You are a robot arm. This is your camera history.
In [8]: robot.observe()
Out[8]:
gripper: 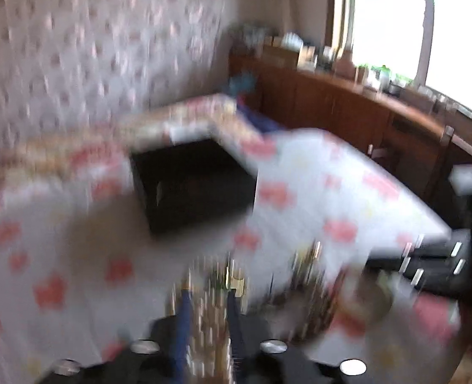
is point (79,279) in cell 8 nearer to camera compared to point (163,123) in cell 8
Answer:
Yep.
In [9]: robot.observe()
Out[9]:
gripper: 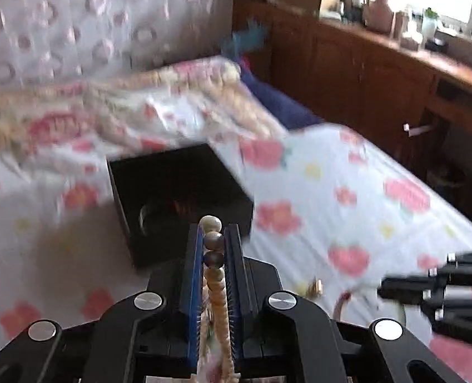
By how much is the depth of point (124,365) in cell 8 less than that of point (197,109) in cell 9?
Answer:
1132 mm.
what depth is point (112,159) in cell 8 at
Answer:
950 mm.
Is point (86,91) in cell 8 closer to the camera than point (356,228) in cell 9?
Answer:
Nope.
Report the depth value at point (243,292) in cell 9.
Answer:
86 mm.
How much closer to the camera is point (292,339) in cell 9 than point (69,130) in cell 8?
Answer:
1624 mm.
